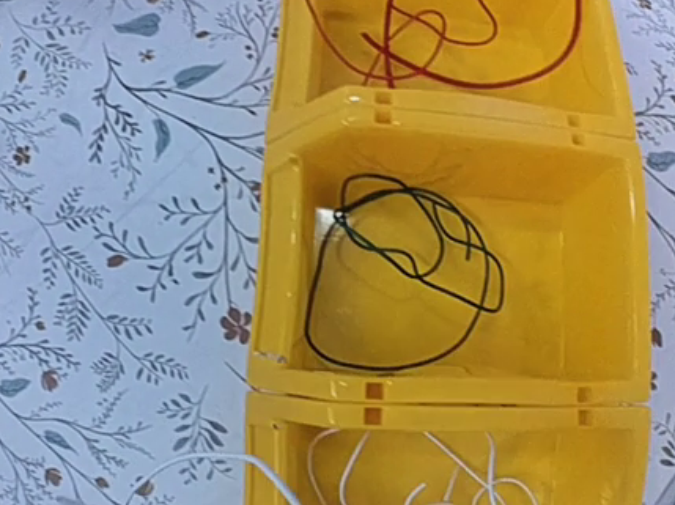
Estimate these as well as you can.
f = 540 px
- how far away is the surface at (x=331, y=412) from the surface at (x=161, y=447)
In centimeters, please.
- About 12.4 centimeters
- Which has the larger distance to the camera, the surface at (x=623, y=25) or the surface at (x=357, y=499)?
- The surface at (x=623, y=25)
- Give an estimate of the distance between the surface at (x=446, y=214) and the surface at (x=63, y=77). In centimeters, please.
- About 25.7 centimeters
